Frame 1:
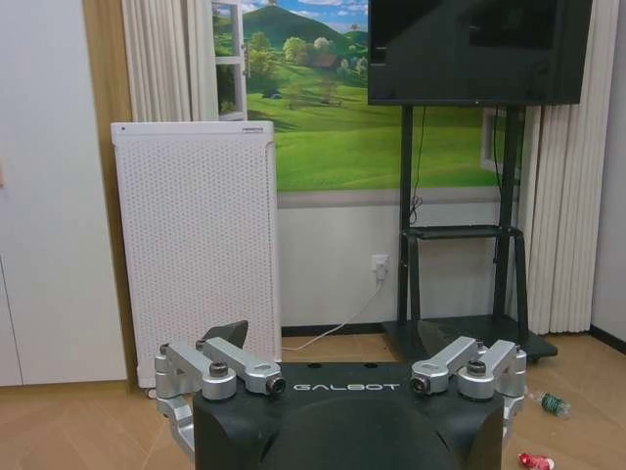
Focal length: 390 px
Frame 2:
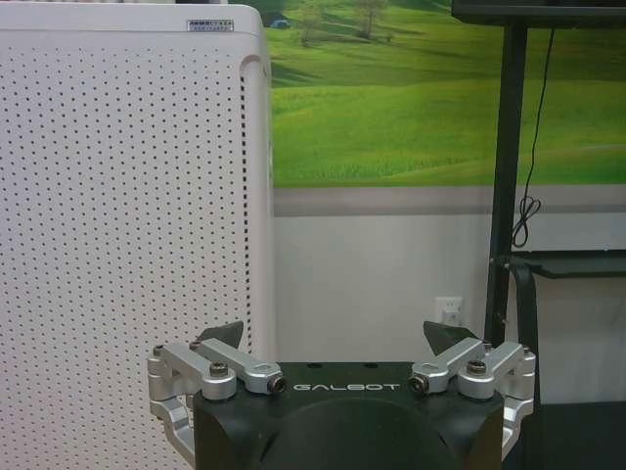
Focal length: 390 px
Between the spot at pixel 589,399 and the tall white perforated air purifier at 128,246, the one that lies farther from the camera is the spot at pixel 589,399.
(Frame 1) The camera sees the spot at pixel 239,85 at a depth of one hundred seventy-nine centimetres.
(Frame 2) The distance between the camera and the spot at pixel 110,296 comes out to sixty-two centimetres.
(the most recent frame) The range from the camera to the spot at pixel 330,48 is one hundred six centimetres.
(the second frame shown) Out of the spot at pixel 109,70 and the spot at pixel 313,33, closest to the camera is the spot at pixel 109,70.
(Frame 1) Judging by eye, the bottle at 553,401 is one hundred thirty-eight centimetres from the camera.
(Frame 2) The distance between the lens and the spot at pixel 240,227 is sixty-one centimetres.
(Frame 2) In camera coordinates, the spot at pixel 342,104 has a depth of one hundred nine centimetres.
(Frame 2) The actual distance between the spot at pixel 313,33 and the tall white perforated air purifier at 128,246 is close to seventy-nine centimetres.
